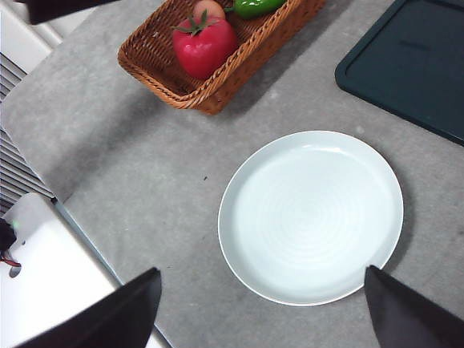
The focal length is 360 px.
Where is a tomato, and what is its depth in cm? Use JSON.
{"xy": [203, 43], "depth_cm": 43.7}
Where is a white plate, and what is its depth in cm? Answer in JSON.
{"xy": [310, 212], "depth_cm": 37.0}
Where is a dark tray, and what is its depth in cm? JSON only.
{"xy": [431, 63], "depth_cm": 39.7}
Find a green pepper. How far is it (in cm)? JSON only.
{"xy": [252, 12], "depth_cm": 49.9}
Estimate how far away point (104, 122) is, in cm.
55.3
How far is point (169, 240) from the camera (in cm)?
41.8
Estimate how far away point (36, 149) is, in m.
0.581
